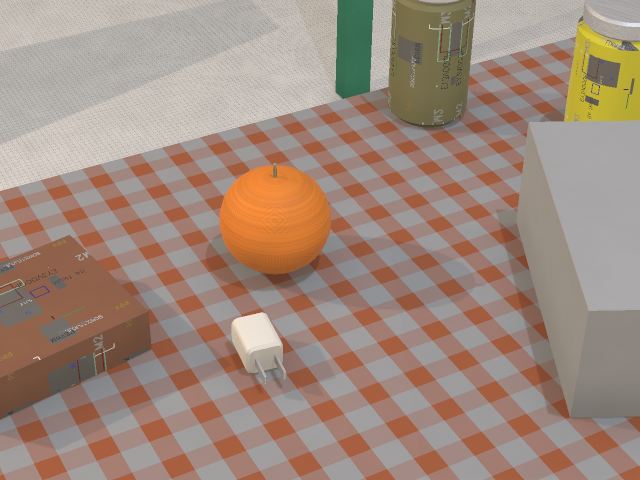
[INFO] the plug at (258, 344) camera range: 83.2 cm
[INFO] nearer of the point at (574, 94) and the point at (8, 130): the point at (574, 94)
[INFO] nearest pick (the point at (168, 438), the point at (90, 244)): the point at (168, 438)
